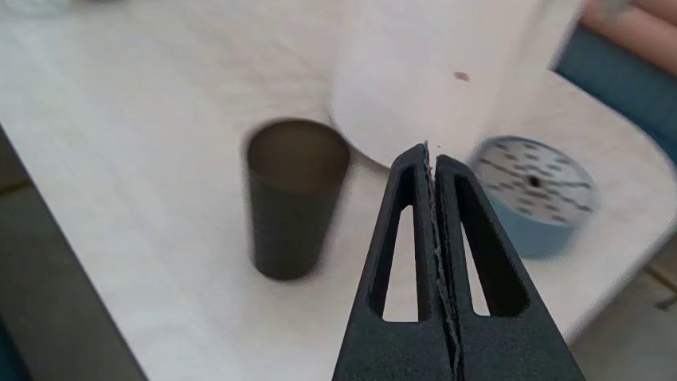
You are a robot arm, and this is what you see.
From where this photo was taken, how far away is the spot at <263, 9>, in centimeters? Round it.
76 centimeters
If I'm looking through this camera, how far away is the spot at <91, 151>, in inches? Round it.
20 inches
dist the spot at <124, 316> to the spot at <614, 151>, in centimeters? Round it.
58 centimeters
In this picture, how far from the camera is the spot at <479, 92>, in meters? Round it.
0.43 meters
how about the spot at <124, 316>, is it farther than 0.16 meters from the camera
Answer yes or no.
yes
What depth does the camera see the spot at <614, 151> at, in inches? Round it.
25 inches
